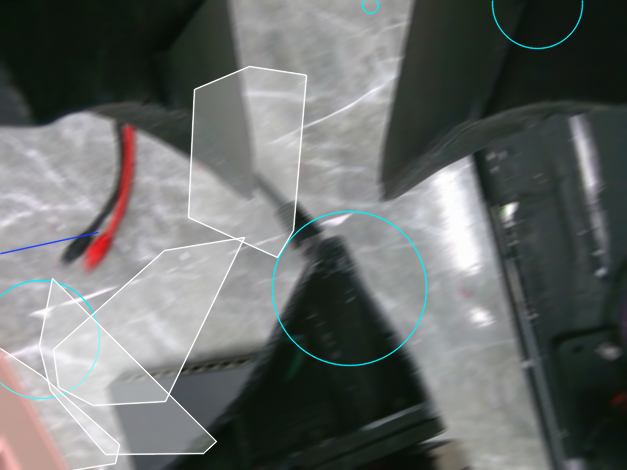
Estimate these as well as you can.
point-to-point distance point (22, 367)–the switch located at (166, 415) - 16.9 centimeters
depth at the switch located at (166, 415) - 35.0 centimeters
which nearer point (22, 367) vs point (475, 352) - point (475, 352)
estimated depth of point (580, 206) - 29.6 centimeters
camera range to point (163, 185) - 33.4 centimeters
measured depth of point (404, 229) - 31.8 centimeters
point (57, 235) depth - 35.6 centimeters
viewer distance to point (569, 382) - 31.8 centimeters
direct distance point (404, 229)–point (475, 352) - 12.6 centimeters
